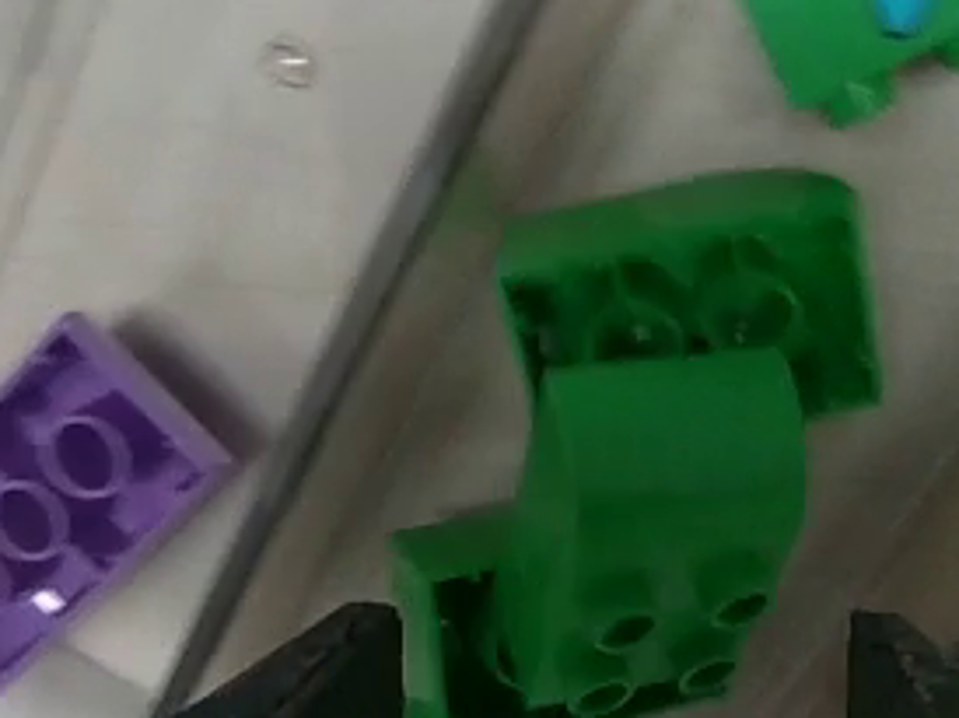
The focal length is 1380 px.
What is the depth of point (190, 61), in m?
0.21
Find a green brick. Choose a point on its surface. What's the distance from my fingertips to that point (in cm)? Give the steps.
Where the fingertips would meet: pixel (617, 641), depth ≈ 14.9 cm
Green brick: pixel (666, 474), depth ≈ 15.4 cm
Forward = object depth − fingertip depth = 15.4 − 14.9 = 0.5 cm
Right of the fingertips ≈ 0.5 cm
Down from the fingertips ≈ -1.8 cm
Total distance = √(forward² + right² + down²) = √(0.5² + 0.5² + (-1.8)²) = 1.9 cm
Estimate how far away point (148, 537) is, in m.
0.21
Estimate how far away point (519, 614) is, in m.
0.18
